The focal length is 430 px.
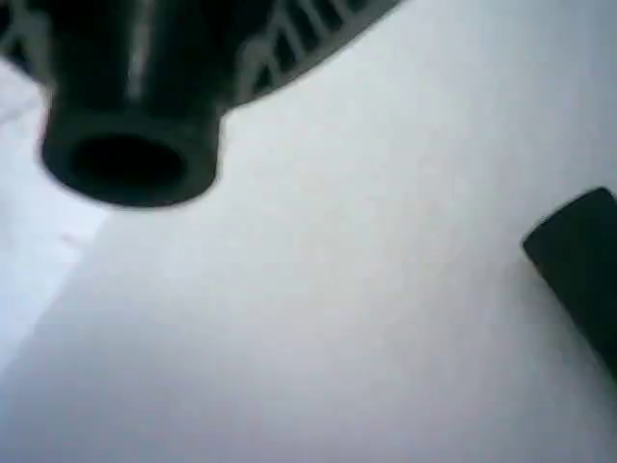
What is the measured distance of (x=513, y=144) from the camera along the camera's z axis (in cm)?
16.7

